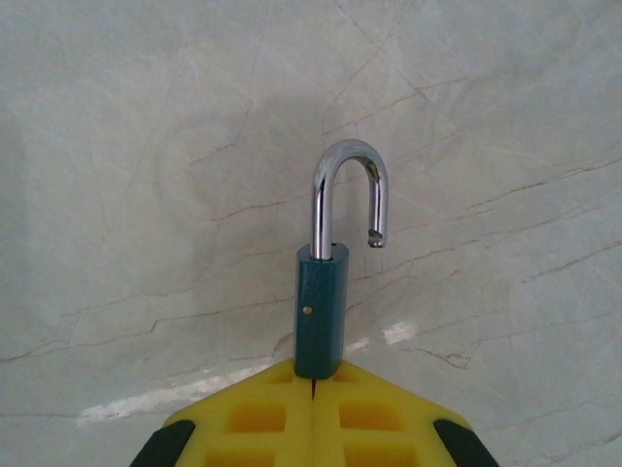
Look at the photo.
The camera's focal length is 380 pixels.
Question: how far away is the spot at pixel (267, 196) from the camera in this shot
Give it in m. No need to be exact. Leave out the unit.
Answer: 0.10

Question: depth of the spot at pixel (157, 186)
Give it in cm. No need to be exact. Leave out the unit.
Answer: 10

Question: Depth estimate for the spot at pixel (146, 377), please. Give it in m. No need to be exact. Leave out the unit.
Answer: 0.11

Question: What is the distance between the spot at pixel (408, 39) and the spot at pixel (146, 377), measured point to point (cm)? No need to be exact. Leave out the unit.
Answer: 12

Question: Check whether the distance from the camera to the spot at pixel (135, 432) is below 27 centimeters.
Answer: Yes

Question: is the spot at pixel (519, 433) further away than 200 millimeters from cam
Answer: No

